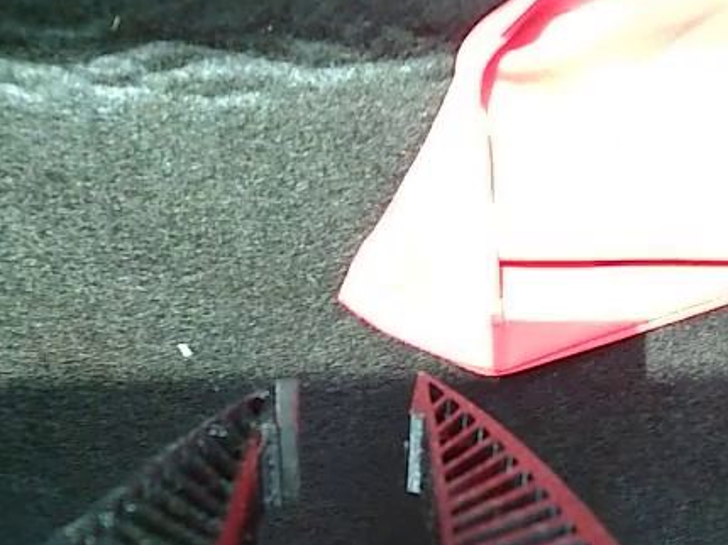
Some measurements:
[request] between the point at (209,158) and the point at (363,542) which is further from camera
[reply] The point at (363,542).
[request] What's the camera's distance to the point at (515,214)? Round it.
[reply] 17 cm.
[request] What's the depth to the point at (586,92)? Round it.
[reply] 17 cm.
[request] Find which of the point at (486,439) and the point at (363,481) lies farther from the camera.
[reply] The point at (363,481).
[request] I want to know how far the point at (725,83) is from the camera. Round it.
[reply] 16 cm.
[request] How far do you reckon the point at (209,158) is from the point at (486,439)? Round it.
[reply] 9 cm.
